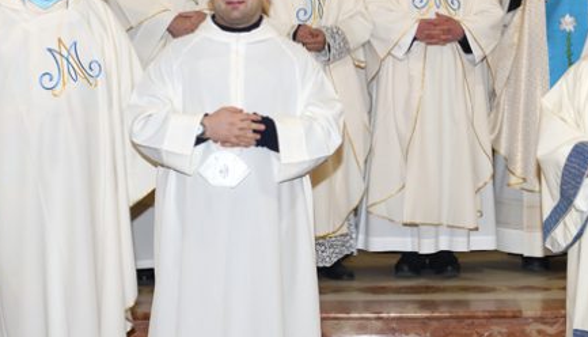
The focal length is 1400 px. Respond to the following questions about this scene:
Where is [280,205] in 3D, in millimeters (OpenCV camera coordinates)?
(-49, 137, 5183)

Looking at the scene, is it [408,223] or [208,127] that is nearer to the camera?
[208,127]

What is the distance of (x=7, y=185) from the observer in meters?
5.70

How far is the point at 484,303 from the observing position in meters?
6.61

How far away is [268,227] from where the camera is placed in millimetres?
5116

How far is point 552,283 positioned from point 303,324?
2.32m

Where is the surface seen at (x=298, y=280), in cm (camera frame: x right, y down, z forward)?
(2, 41, 518)

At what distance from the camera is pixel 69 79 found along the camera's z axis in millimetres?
5714

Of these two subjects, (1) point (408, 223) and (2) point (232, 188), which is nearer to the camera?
(2) point (232, 188)

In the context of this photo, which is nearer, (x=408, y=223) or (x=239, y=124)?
(x=239, y=124)

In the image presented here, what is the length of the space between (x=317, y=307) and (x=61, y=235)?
1.14m

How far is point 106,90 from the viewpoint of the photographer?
5792 mm

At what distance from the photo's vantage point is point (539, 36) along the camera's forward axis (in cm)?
754

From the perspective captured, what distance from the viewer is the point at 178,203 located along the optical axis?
5.21m

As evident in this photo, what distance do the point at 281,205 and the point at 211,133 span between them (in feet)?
1.33

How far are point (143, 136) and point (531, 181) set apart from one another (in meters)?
2.90

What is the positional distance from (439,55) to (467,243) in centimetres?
103

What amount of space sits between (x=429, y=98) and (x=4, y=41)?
252 cm

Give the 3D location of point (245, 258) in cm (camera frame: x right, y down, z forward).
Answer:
(-17, 33, 511)

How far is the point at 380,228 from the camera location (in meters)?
7.52

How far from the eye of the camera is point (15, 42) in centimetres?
568
